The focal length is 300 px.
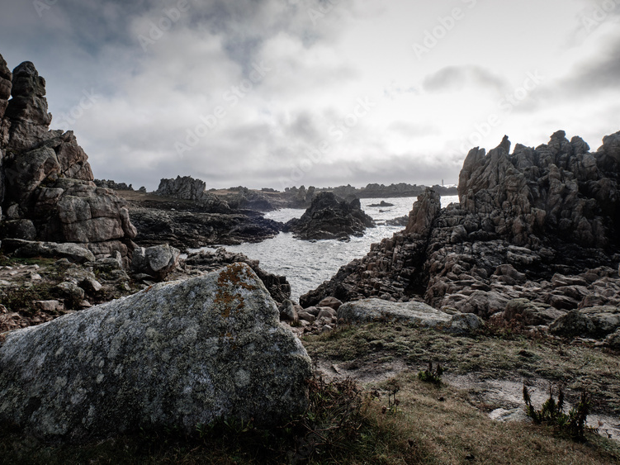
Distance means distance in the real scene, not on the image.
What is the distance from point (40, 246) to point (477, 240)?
44.9 metres

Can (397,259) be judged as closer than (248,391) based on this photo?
No

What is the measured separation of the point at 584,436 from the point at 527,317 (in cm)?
1188

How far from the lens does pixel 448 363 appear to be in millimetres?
9744

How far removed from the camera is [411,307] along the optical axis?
1566 centimetres

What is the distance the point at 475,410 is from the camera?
700 cm

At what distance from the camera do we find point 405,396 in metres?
7.42

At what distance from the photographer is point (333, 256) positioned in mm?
58448

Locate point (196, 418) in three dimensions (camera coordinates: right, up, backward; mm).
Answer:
(-1880, -3007, -4573)

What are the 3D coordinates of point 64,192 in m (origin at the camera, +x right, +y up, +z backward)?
(-27.82, 4.58, -29.78)

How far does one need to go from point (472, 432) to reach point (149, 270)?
76.2ft

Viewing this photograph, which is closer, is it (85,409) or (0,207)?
(85,409)

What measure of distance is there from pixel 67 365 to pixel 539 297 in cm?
2742

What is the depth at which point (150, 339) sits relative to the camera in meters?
5.14

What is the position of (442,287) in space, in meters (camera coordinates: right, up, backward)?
(11.42, -4.85, -28.36)

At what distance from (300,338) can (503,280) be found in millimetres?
23937

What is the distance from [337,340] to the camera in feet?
39.3

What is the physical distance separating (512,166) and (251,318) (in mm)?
48196

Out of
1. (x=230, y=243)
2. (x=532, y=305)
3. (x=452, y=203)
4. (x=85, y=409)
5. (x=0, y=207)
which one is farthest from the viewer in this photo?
(x=230, y=243)

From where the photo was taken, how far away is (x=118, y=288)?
17.2 meters

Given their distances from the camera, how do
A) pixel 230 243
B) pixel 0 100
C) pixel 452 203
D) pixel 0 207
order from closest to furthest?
pixel 0 207, pixel 0 100, pixel 452 203, pixel 230 243

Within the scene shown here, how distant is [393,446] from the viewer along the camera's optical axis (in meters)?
4.95

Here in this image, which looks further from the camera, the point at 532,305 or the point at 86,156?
the point at 86,156
